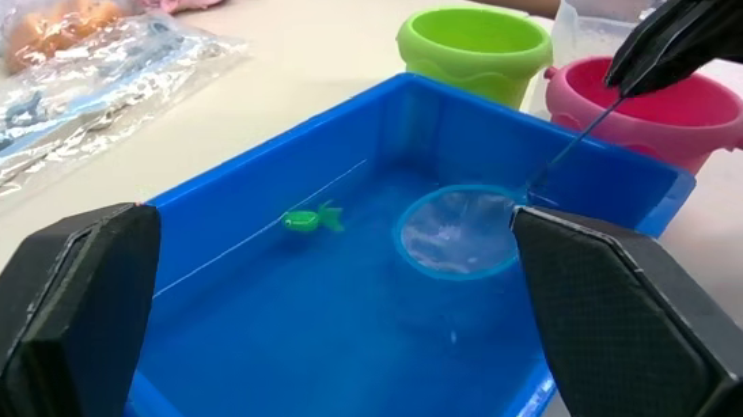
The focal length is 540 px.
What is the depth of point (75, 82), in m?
0.49
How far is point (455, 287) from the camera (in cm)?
29.3
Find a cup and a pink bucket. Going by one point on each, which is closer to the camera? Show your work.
Cup: pixel (491, 40), depth ~ 45.2 cm
Pink bucket: pixel (683, 133), depth ~ 29.2 cm
Comparison: 29.2 < 45.2
Answer: pink bucket
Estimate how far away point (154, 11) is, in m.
0.62
